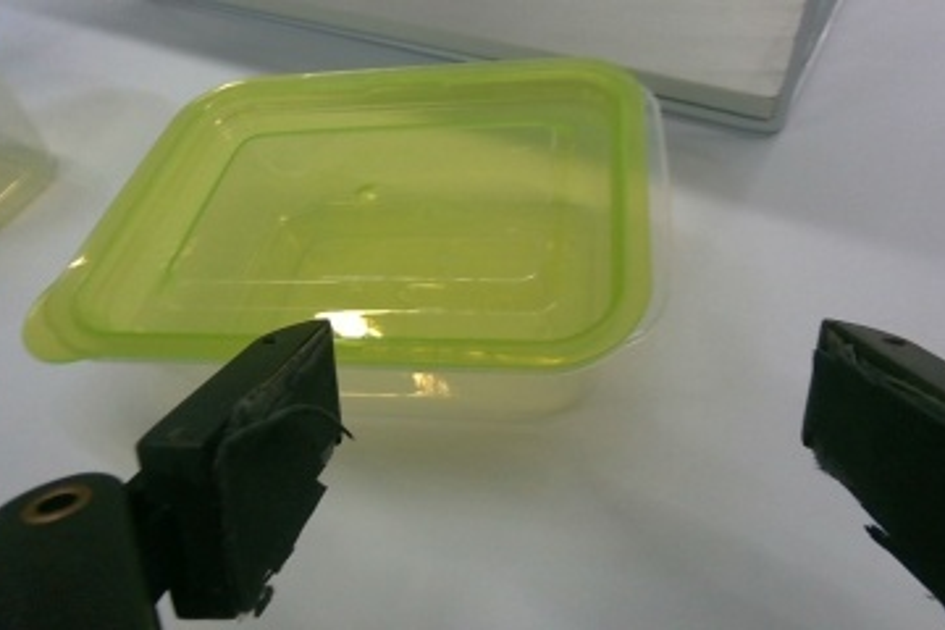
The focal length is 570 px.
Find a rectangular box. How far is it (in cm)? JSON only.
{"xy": [374, 237], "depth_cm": 21.3}
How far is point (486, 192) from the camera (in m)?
0.220
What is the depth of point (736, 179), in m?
0.208
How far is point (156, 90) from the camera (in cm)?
29.5
